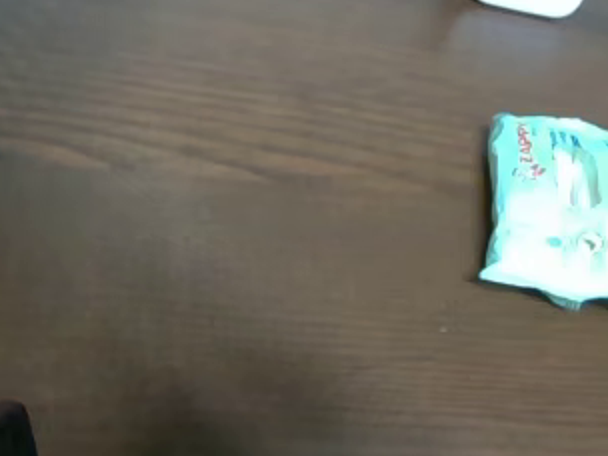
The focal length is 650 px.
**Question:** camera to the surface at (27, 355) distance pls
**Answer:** 24.0 centimeters

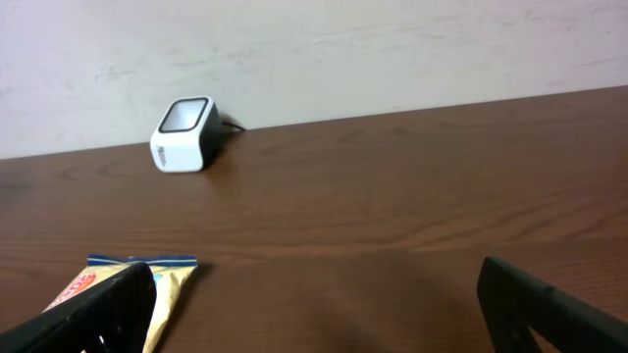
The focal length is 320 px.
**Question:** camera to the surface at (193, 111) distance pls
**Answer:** 51.8 centimeters

